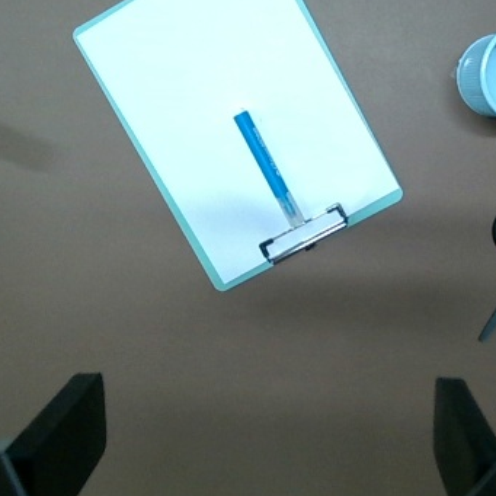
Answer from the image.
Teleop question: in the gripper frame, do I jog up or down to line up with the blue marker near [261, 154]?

Up.

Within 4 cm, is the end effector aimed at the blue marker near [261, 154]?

Nope.

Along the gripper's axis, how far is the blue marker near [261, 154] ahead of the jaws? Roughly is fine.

41 cm.

